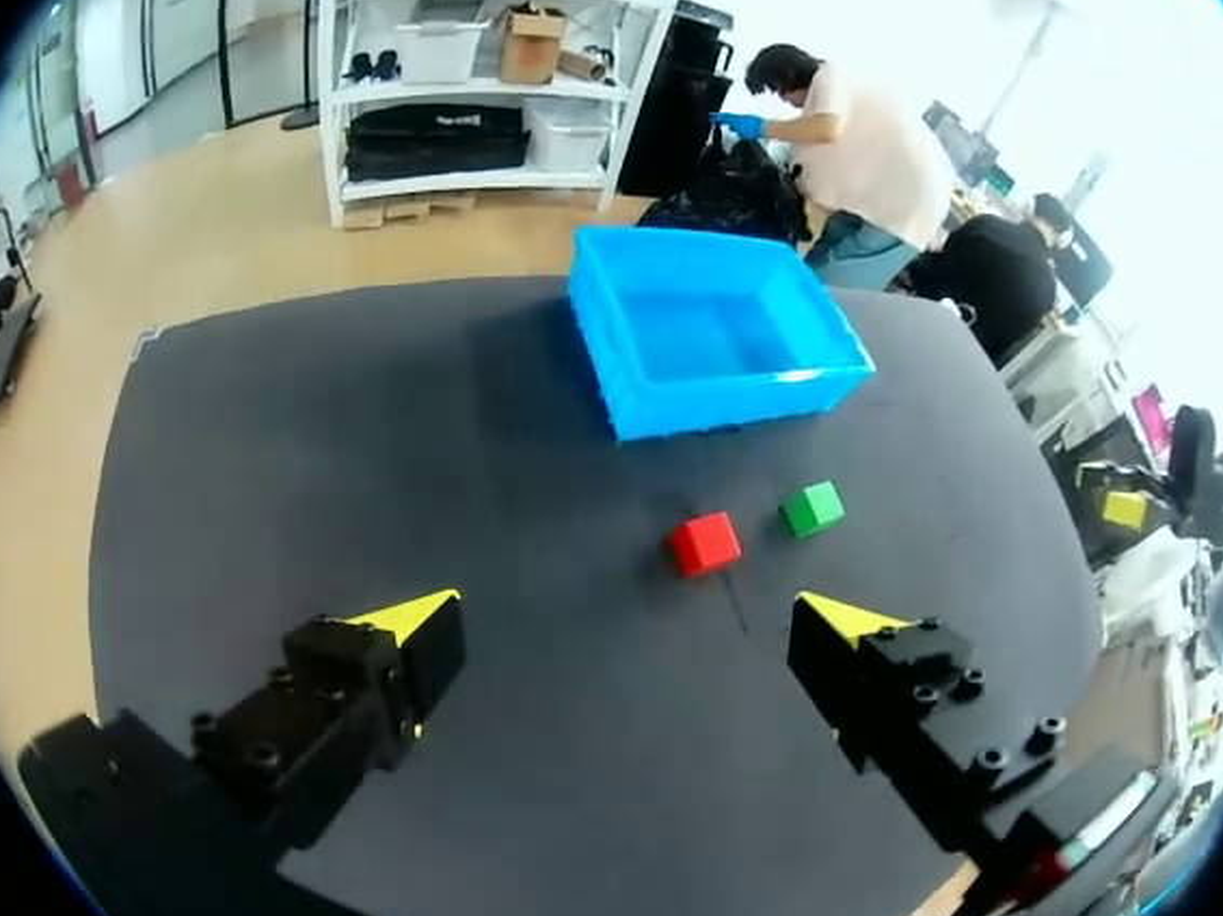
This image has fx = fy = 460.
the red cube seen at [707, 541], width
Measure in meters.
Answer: 0.041 meters.
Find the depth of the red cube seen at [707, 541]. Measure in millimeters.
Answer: 270 millimeters.
